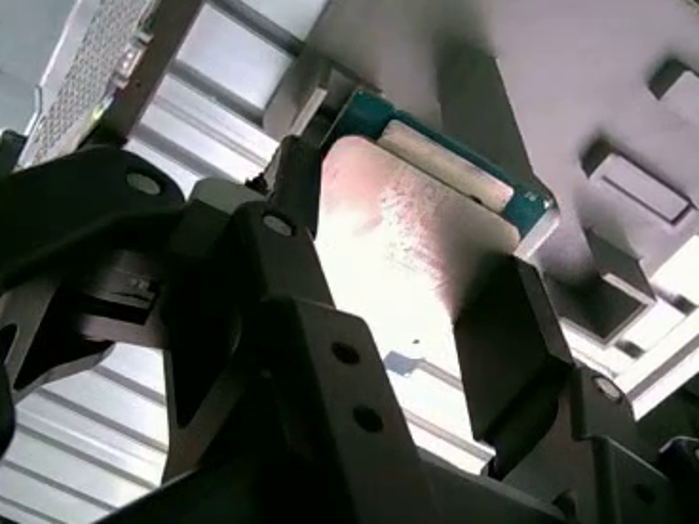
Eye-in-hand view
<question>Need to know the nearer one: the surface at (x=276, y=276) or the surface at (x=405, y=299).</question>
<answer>surface at (x=276, y=276)</answer>
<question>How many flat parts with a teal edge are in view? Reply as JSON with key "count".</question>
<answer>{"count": 1}</answer>
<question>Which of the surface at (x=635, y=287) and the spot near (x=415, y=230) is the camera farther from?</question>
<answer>surface at (x=635, y=287)</answer>
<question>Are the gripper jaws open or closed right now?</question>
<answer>Open, jaws apart</answer>
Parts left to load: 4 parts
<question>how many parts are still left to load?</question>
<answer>There are 4 parts left to load.</answer>
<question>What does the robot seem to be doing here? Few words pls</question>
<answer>Gripping or placing a flat metal-topped part</answer>
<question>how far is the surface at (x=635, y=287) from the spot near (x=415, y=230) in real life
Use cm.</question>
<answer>24.8</answer>
